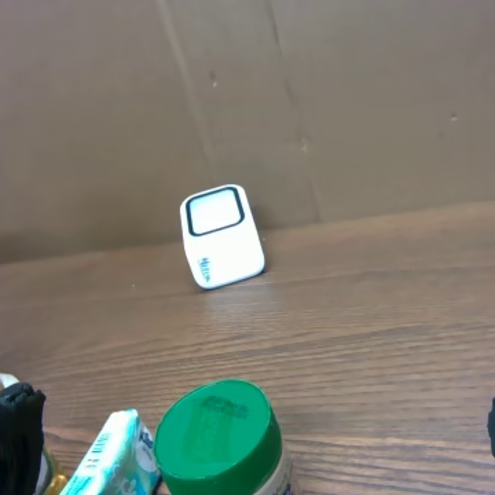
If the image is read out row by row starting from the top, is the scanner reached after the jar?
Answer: No.
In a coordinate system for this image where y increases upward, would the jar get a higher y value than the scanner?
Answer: No.
